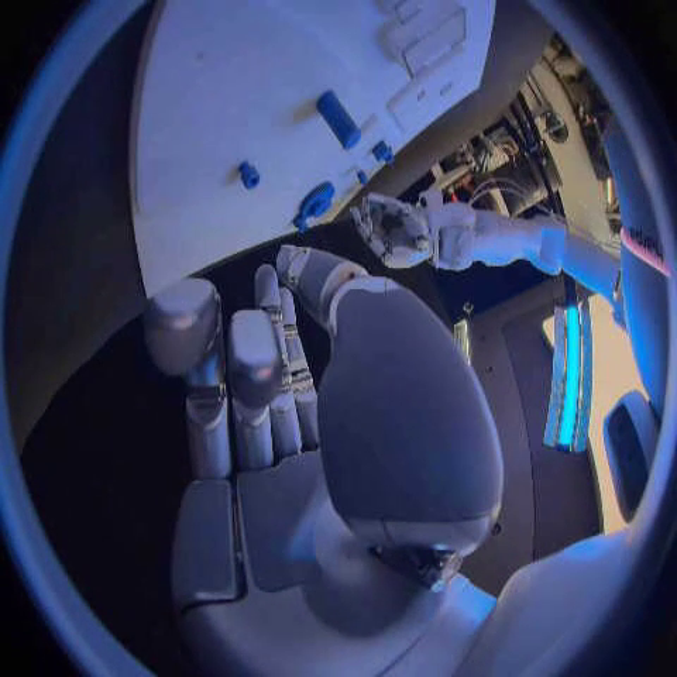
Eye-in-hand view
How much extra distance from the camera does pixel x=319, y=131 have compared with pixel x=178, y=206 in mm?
About 38 mm.
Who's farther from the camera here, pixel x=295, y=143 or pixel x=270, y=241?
Looks like pixel x=270, y=241.
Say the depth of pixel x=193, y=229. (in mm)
Around 134 mm.
